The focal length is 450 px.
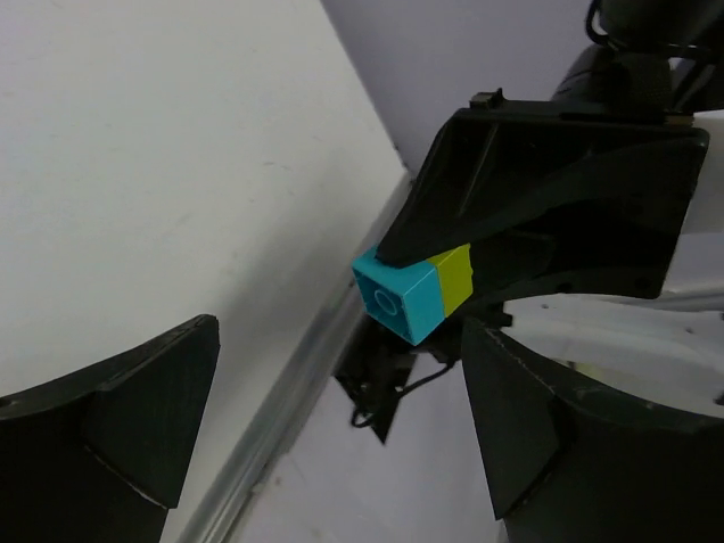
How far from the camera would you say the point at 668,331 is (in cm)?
40.0

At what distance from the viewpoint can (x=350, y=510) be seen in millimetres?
441

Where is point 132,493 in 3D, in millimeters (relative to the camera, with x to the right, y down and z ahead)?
(-49, 47, 93)

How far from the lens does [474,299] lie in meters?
0.209

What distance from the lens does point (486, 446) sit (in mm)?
120

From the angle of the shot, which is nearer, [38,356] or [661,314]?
[38,356]

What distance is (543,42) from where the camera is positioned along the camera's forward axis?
0.545 metres

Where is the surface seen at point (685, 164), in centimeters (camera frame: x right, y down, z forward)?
(11.9, -3.9, 16.5)

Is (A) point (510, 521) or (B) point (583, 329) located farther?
(B) point (583, 329)

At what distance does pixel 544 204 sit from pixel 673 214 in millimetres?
58

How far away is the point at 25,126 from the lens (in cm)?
26.6

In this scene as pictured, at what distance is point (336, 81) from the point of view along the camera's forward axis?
1.783 ft

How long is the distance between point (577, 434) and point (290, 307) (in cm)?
36.7

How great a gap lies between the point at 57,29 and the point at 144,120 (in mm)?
72

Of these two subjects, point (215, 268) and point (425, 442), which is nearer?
point (215, 268)

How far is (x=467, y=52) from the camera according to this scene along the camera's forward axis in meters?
0.580

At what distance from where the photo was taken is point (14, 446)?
0.200ft

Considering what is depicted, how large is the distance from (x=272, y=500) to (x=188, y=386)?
0.291 meters

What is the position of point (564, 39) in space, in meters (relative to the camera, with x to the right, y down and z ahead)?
(0.241, -0.277, 0.535)

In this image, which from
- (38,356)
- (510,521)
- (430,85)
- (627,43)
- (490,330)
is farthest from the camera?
(430,85)

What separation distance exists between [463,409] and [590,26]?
0.566m

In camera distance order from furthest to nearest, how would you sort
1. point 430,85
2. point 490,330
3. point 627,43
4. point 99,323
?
point 430,85 → point 99,323 → point 627,43 → point 490,330

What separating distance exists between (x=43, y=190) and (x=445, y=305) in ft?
0.826
